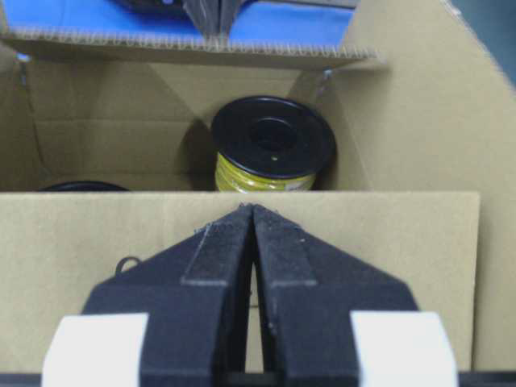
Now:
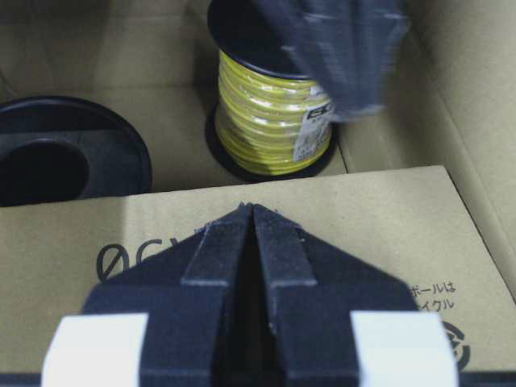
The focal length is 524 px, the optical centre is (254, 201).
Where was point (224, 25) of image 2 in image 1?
[223, 134]
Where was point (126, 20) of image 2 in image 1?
[147, 123]
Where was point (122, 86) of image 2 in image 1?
[136, 172]
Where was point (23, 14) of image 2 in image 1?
[68, 114]
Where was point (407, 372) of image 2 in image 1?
on the gripper
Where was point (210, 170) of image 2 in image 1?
hidden
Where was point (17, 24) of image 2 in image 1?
[62, 120]
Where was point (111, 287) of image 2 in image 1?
on the gripper
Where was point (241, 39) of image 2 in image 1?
[235, 146]
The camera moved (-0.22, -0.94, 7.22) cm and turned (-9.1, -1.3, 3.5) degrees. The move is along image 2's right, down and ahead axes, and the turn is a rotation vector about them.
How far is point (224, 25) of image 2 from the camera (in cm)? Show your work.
In image 1: (223, 134)
Lens distortion: small
Corrected for the turn = (223, 134) rotated by (9.1, 1.3, -3.5) degrees = (227, 49)
Parallax in y = 49 - 25 = 24 px
Pixels from centre = 49 - 201 = -152 px
Depth = (focal length · move down - pixels from centre · move ahead) / parallax = (524 · (-0.94) - (-152) · 7.22) / 24 = (-492.56 - (-1097.44)) / 24 = 604.88 / 24 = 25.2 cm
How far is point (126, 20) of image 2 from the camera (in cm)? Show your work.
In image 1: (147, 123)
Lens distortion: small
Corrected for the turn = (147, 123) rotated by (9.1, 1.3, -3.5) degrees = (148, 42)
Parallax in x = 148 - 126 = 22 px
Pixels from centre = 148 - 254 = -106 px
Depth = (focal length · move right - pixels from centre · move ahead) / parallax = (524 · (-0.22) - (-106) · 7.22) / 22 = (-115.28 - (-765.32)) / 22 = 650.04 / 22 = 29.5 cm
